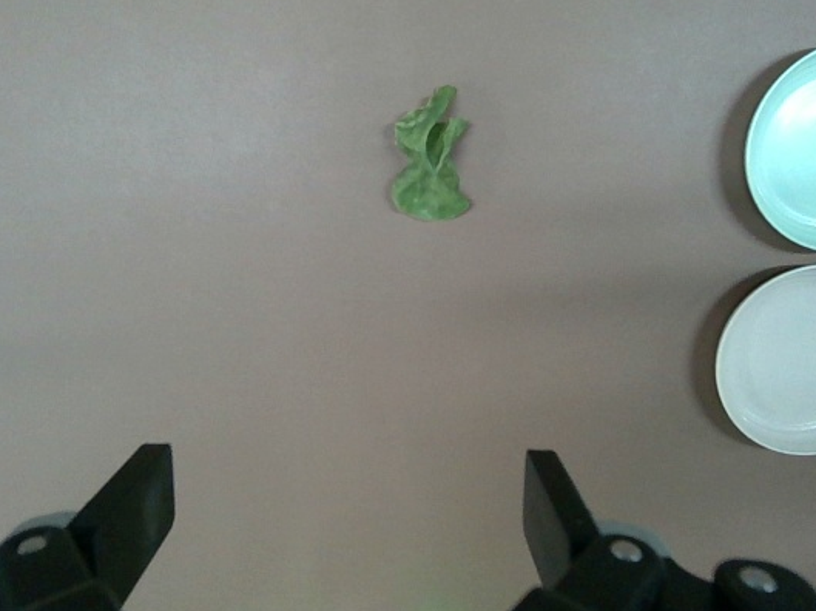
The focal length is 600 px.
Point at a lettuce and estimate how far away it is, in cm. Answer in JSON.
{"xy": [428, 162], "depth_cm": 54.6}
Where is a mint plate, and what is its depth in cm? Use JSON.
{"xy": [815, 144], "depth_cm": 56.7}
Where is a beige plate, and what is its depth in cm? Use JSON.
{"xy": [802, 358], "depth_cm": 60.7}
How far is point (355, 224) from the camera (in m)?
0.60
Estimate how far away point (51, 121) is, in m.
0.58
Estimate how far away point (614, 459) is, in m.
0.63
